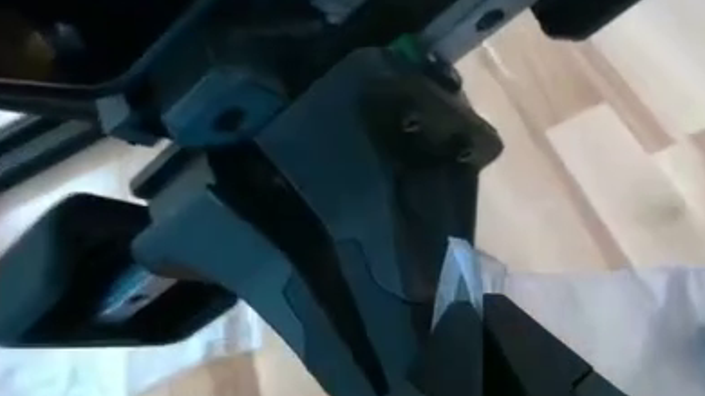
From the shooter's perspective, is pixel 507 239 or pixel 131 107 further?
pixel 507 239

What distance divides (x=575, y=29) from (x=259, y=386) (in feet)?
0.92

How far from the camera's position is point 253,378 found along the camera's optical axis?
35.1cm

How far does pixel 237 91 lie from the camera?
4.84 inches

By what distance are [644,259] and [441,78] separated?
0.711 ft

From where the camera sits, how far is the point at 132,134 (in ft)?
0.45

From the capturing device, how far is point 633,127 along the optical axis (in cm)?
33.9

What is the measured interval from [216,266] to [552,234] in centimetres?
23.9

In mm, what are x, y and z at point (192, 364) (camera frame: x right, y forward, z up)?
(-99, 376, -104)

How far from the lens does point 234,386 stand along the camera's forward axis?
0.35m

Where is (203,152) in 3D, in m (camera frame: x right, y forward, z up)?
(-0.032, 0.134, 0.010)

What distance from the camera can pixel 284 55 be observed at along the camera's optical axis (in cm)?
12.7

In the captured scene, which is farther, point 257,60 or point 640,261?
point 640,261

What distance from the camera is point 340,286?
0.414 feet

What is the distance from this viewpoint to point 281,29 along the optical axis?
0.412 feet

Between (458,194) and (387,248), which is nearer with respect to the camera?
(387,248)

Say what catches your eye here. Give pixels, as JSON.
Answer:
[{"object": "clear plastic bag", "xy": [640, 346]}]

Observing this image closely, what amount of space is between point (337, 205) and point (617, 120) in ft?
0.94
